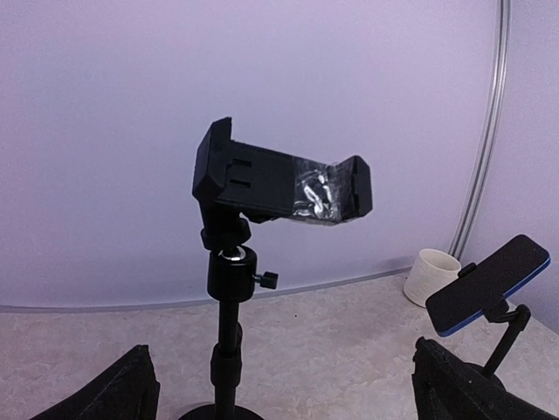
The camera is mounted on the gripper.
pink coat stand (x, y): not found
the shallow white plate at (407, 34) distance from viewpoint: can't see any shallow white plate
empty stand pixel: (230, 289)
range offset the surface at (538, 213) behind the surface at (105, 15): 267 mm
